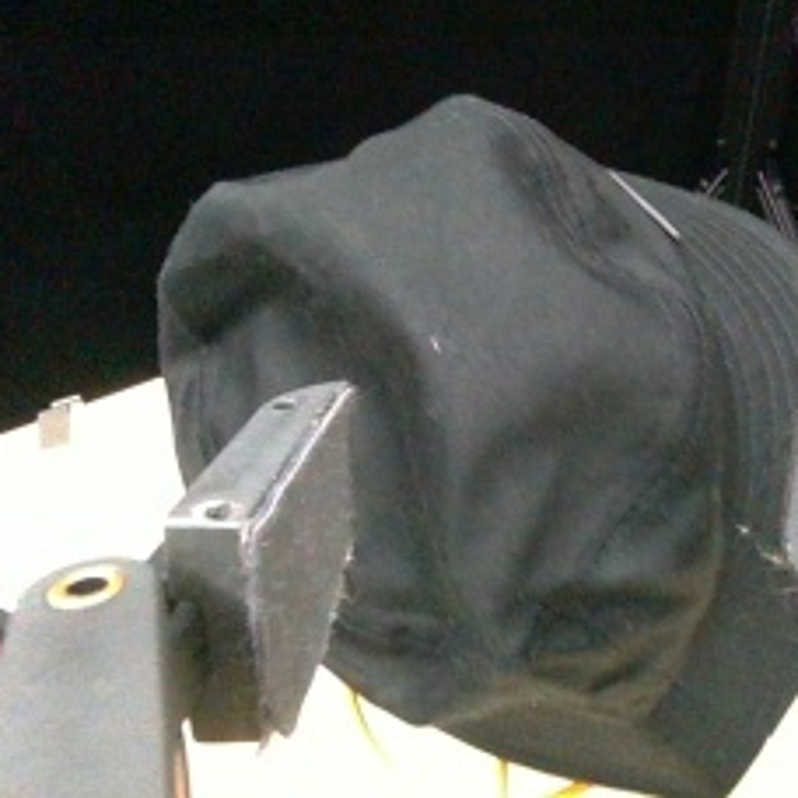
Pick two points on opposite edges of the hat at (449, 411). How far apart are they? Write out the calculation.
Actual size ≈ 22.0 cm
Edges: (159, 283), (777, 556)
Apparent size = sqrt((777 - 159)^2 + (556 - 283)^2) = 676 px
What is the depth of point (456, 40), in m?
1.123
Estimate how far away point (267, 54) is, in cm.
100.5
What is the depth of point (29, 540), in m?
0.448
